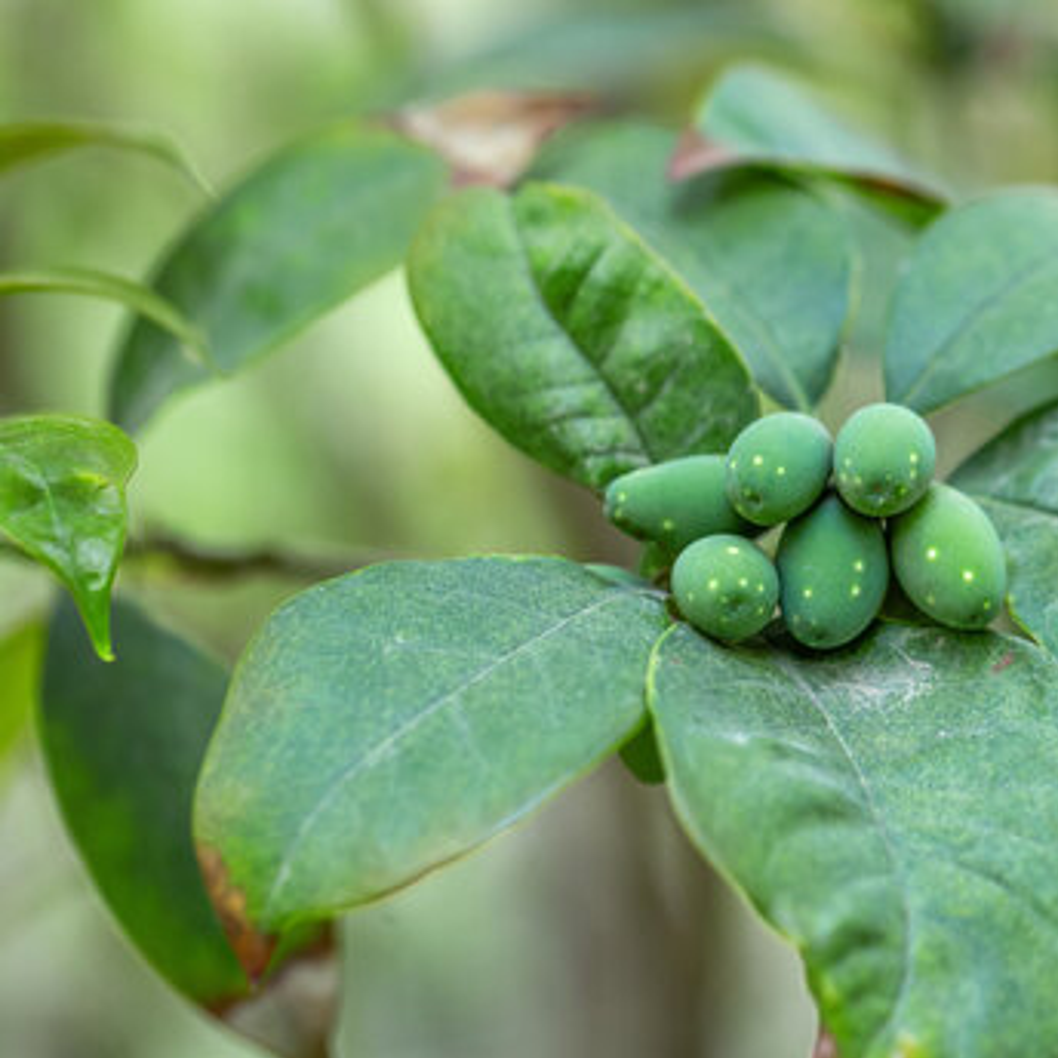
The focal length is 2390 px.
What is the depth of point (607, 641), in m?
0.222
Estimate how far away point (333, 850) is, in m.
0.204
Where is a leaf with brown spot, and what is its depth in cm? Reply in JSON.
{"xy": [152, 844], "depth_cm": 29.0}
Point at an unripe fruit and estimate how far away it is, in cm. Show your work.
Location: (831, 573)
Edges: (822, 647), (838, 499)
Span in the image = √((838 − 822)² + (647 − 499)²) = 149 px
Real span ≈ 1.4 cm
Depth = focal length × real span / span in the image = 2390 × 1.4 / 149 = 22.5 cm
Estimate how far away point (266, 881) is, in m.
0.205
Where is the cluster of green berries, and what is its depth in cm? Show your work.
Location: (822, 530)
Edges: (607, 515), (1001, 542)
Span in the image = √((1001 − 607)² + (542 − 515)²) = 395 px
Real span ≈ 3.8 cm
Depth = focal length × real span / span in the image = 2390 × 3.8 / 395 = 23.0 cm
